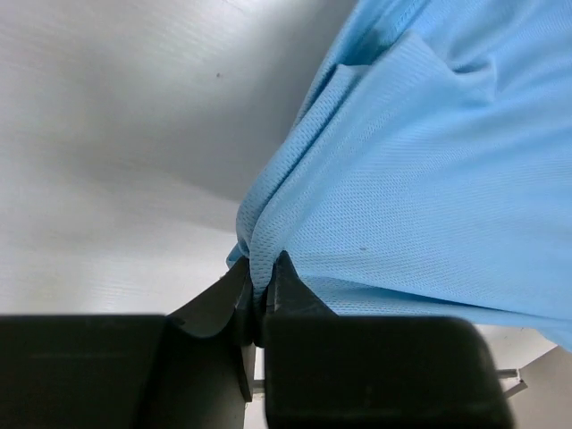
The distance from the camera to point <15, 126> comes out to 15.2 centimetres.
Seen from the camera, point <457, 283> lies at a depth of 24.7 centimetres.
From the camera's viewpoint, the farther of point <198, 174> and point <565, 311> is point <565, 311>.
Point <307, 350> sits 3.2 centimetres from the camera.
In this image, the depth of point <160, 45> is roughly 14.6 centimetres.
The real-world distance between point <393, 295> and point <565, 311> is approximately 18.8 centimetres.
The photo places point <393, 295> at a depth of 23.3 centimetres.
